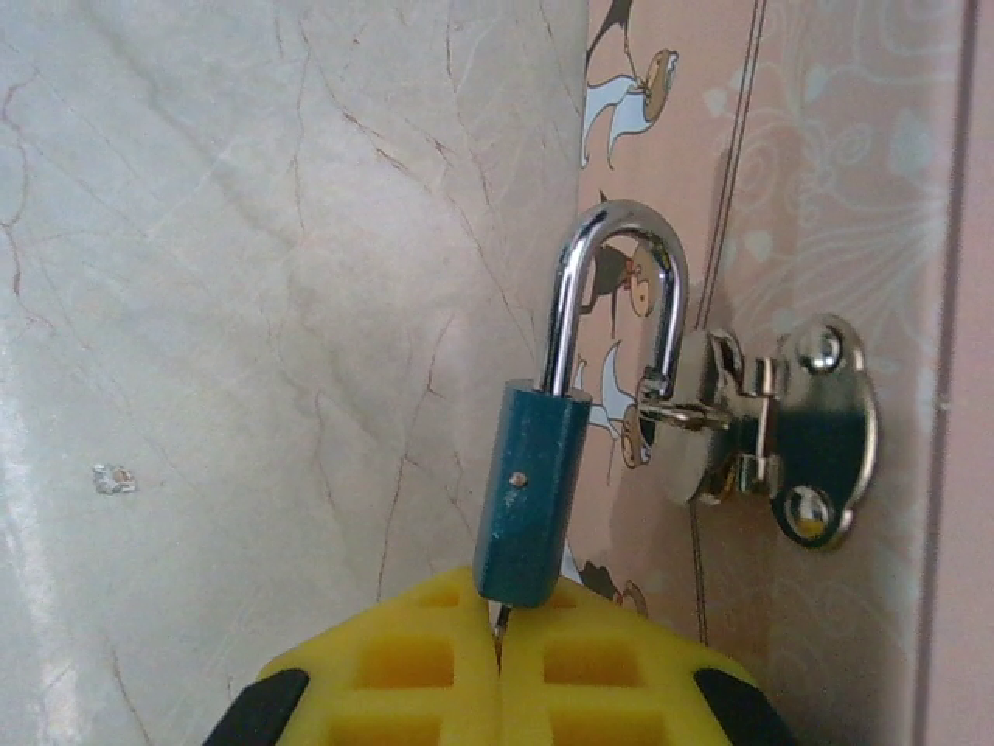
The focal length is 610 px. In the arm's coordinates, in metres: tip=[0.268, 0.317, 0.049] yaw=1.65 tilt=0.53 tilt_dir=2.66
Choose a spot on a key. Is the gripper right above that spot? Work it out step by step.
Key: pixel (502, 617)
Going straight down, the gripper lands at: (446, 539)
Error right in the picture: about -0.005 m, after correcting for the viewing angle (in raw pixels, the point is right of the landing spot)
Error up in the picture: about 0.004 m
Picture right, in the arm's axes = (cos(yaw), sin(yaw)) = (cos(1.65), sin(1.65)) = (-0.079, 0.997)
Picture up, in the arm's axes = (-sin(yaw), cos(yaw)) = (-0.997, -0.079)
Move = error right * picture right + error up * picture up = -0.005 * (-0.079, 0.997) + 0.004 * (-0.997, -0.079) = (-0.004, -0.005) m
New position = tip + move = (0.268, 0.317) + (-0.004, -0.005) = (0.264, 0.312) m
Length of the move = sqrt((-0.004)^2 + (-0.005)^2) = 0.006 m
Lined up (within 0.02 m)? 0.006 < 0.02, so yes
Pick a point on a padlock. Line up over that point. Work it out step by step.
Padlock: pixel (531, 498)
Going straight down, the gripper lands at: (446, 539)
Error right in the picture: about -0.003 m
Error up in the picture: about 0.021 m
Picture right, in the arm's axes = (cos(yaw), sin(yaw)) = (cos(1.65), sin(1.65)) = (-0.079, 0.997)
Picture up, in the arm's axes = (-sin(yaw), cos(yaw)) = (-0.997, -0.079)
Move = error right * picture right + error up * picture up = -0.003 * (-0.079, 0.997) + 0.021 * (-0.997, -0.079) = (-0.021, -0.005) m
New position = tip + move = (0.268, 0.317) + (-0.021, -0.005) = (0.247, 0.312) m
Length of the move = sqrt((-0.021)^2 + (-0.005)^2) = 0.022 m
Lined up already (within 0.02 m)? 0.022 >= 0.02, so no
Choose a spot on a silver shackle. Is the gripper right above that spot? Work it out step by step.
Silver shackle: pixel (622, 226)
Going straight down, the gripper lands at: (446, 539)
Error right in the picture: about 0.008 m
Error up in the picture: about 0.053 m
Picture right, in the arm's axes = (cos(yaw), sin(yaw)) = (cos(1.65), sin(1.65)) = (-0.079, 0.997)
Picture up, in the arm's axes = (-sin(yaw), cos(yaw)) = (-0.997, -0.079)
Move = error right * picture right + error up * picture up = 0.008 * (-0.079, 0.997) + 0.053 * (-0.997, -0.079) = (-0.053, 0.004) m
New position = tip + move = (0.268, 0.317) + (-0.053, 0.004) = (0.215, 0.321) m
Length of the move = sqrt((-0.053)^2 + 0.004^2) = 0.053 m
Lined up (within 0.02 m)? 0.053 >= 0.02, so no
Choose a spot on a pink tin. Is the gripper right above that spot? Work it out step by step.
Pink tin: pixel (808, 188)
Going straight down, the gripper lands at: (446, 539)
Error right in the picture: about 0.021 m
Error up in the picture: about 0.054 m
Picture right, in the arm's axes = (cos(yaw), sin(yaw)) = (cos(1.65), sin(1.65)) = (-0.079, 0.997)
Picture up, in the arm's axes = (-sin(yaw), cos(yaw)) = (-0.997, -0.079)
Move = error right * picture right + error up * picture up = 0.021 * (-0.079, 0.997) + 0.054 * (-0.997, -0.079) = (-0.055, 0.017) m
New position = tip + move = (0.268, 0.317) + (-0.055, 0.017) = (0.213, 0.334) m
Length of the move = sqrt((-0.055)^2 + 0.017^2) = 0.058 m
Lined up (within 0.02 m)? 0.058 >= 0.02, so no
